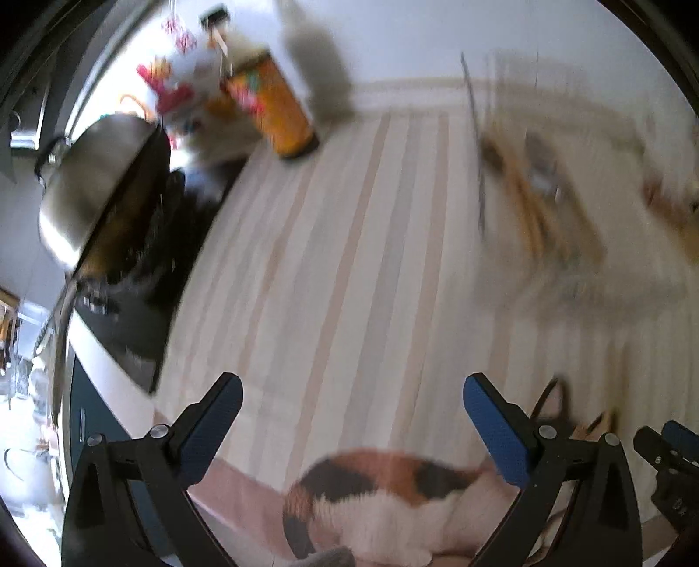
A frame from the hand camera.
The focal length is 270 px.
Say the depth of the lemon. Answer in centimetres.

I don't see a lemon.

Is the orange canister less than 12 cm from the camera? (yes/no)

No.

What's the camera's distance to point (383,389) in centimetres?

17.9 cm.

